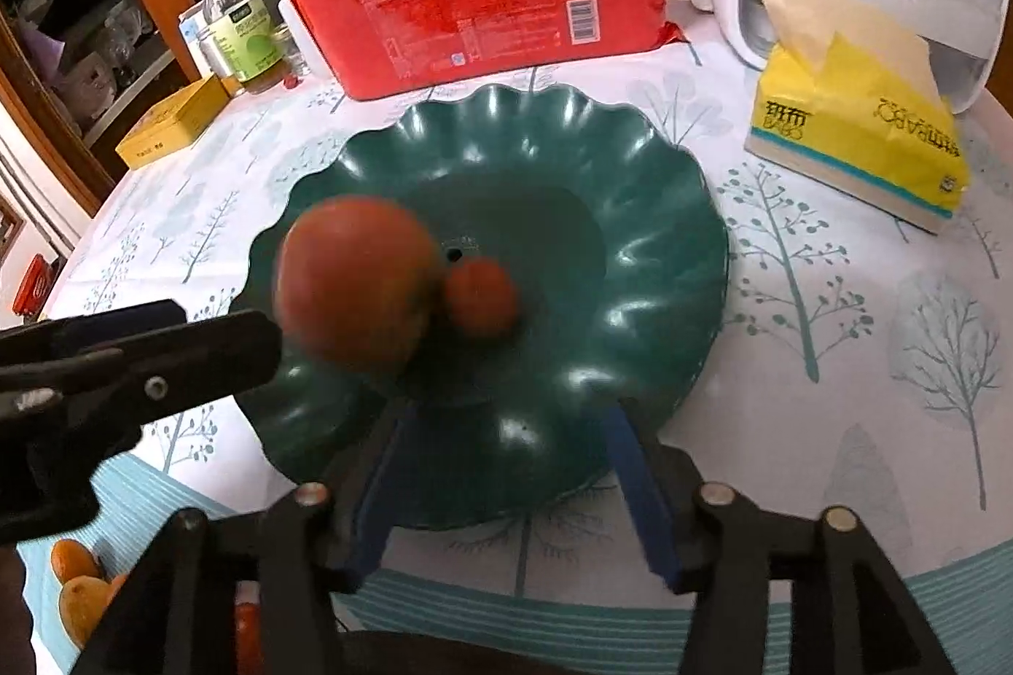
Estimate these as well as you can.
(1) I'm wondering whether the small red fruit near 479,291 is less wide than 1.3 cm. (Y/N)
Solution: N.
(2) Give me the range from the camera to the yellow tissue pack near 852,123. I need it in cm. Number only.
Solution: 16.6
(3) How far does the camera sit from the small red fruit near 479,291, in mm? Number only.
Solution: 174
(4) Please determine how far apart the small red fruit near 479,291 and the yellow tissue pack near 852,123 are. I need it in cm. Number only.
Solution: 20.5
